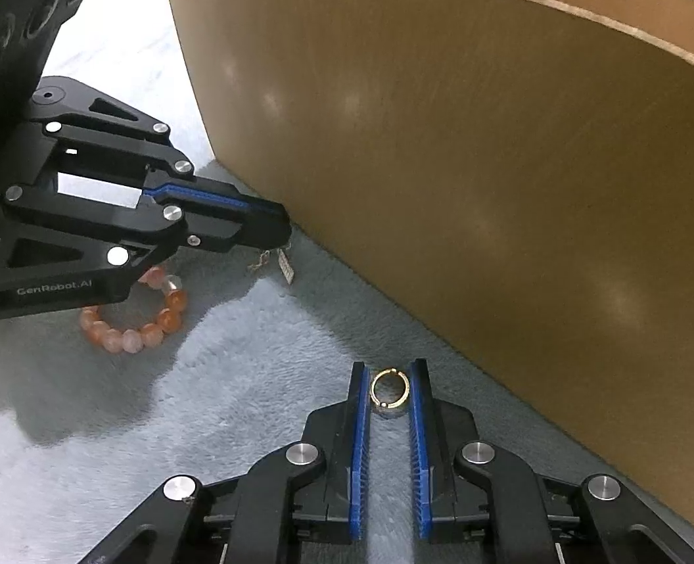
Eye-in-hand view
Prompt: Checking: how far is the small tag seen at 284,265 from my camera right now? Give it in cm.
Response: It's about 16.3 cm away.

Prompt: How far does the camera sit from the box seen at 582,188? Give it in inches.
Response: That's 2.1 in.

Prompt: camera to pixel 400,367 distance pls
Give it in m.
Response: That's 0.131 m.

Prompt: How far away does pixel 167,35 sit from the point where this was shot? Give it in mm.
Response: That's 426 mm.

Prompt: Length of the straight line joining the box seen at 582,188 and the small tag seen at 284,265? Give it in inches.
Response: Approximately 4.9 in.

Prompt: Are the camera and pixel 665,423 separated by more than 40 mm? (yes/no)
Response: yes

